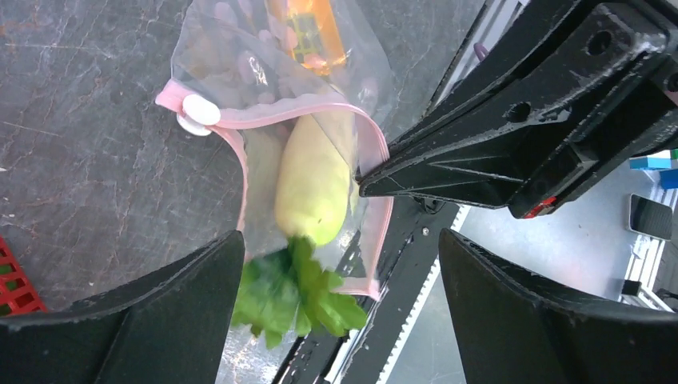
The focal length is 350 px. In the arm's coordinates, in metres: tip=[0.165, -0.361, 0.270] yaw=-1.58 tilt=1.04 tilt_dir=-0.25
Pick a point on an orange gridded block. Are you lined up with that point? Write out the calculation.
Orange gridded block: pixel (20, 300)
Where the gripper would land if lowered straight down: (255, 234)
Gap right in the picture ≈ -0.190 m
Gap up in the picture ≈ -0.049 m
Picture right, in the arm's axes = (cos(yaw), sin(yaw)) = (cos(-1.58), sin(-1.58)) = (-0.009, -1.000)
Picture up, in the arm's axes = (-sin(yaw), cos(yaw)) = (1.000, -0.009)
Move = gap right × picture right + gap up × picture up = -0.190 × (-0.009, -1.000) + (-0.049) × (1.000, -0.009) = (-0.047, 0.190) m
Goal = tip + move = (0.165, -0.361) + (-0.047, 0.190) = (0.118, -0.171) m
Distance to move = √((-0.047)² + 0.190²) = 0.196 m
Lined up (within 0.02 m)? 0.196 ≥ 0.02, so no
